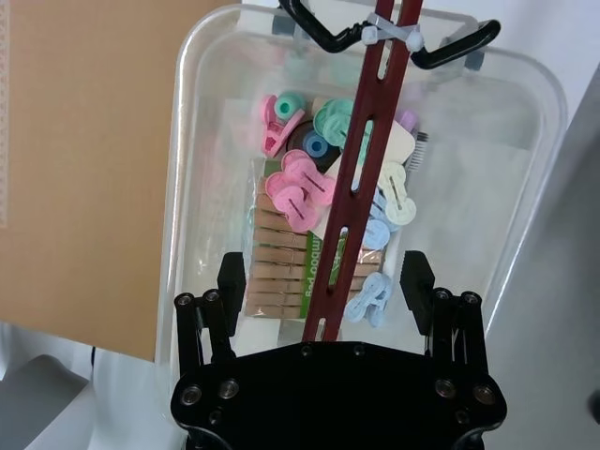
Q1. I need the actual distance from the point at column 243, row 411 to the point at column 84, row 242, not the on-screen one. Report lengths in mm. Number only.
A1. 393

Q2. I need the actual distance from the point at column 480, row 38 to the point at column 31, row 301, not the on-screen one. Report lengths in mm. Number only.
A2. 524

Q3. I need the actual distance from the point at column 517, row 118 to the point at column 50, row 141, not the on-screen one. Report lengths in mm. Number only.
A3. 429

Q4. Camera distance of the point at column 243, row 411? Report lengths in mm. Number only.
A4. 104

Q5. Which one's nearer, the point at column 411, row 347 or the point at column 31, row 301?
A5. point at column 411, row 347

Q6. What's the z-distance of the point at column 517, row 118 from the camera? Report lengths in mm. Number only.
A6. 189

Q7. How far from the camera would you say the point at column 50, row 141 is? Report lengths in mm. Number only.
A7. 388

